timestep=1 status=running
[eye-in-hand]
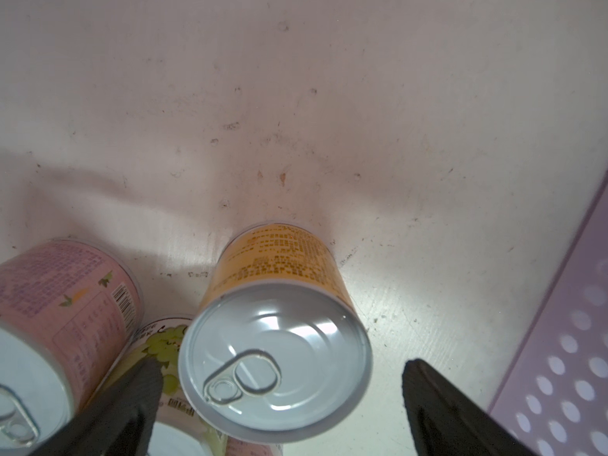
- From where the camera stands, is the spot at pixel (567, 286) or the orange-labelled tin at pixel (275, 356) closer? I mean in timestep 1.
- The closer one is the orange-labelled tin at pixel (275, 356).
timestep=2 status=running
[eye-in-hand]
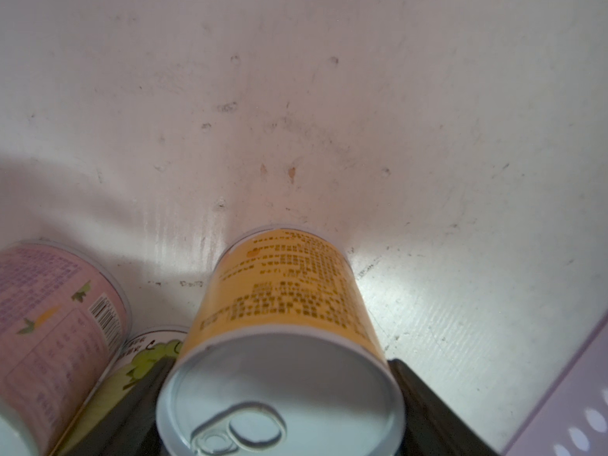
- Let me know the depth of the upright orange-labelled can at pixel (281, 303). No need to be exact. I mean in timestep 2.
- Roughly 7 centimeters from the viewpoint.
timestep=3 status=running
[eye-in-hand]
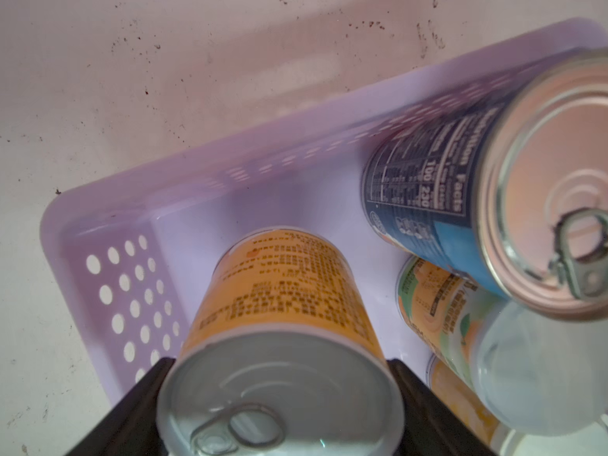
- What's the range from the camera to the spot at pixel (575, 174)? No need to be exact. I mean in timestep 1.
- It's about 15 centimeters away.
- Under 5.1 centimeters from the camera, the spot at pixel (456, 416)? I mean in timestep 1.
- Nope.
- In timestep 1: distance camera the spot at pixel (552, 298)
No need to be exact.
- 17 centimeters from the camera.
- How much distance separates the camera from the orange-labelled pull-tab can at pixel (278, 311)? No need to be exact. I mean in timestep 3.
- I'd estimate 7 centimeters.
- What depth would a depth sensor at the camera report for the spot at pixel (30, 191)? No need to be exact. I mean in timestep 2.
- Depth: 11 centimeters.
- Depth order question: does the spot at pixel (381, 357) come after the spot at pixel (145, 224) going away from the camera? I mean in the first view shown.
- Yep.
